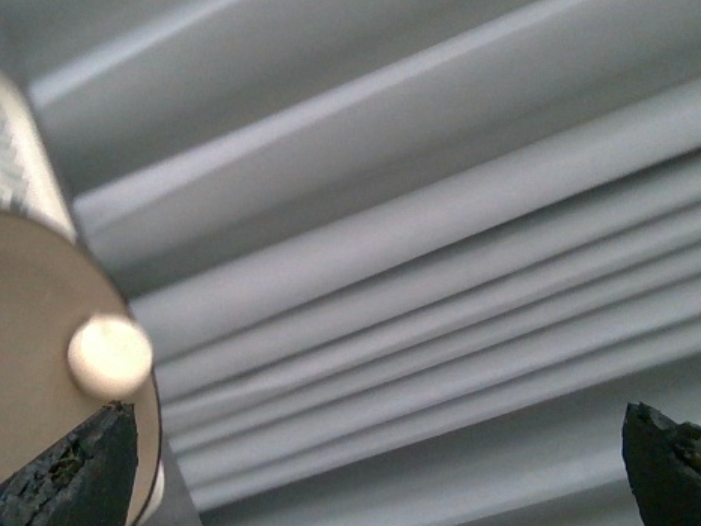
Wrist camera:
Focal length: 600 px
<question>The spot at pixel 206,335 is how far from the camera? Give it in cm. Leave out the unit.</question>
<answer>52.0</answer>
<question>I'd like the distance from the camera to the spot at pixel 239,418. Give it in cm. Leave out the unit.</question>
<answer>53.6</answer>
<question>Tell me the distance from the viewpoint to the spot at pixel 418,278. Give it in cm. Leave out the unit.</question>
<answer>48.9</answer>
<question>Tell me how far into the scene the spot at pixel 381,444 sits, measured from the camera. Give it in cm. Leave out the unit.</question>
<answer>52.7</answer>
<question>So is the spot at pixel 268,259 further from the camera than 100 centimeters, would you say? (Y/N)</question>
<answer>N</answer>
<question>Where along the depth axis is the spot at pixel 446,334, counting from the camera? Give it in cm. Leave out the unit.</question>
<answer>50.1</answer>
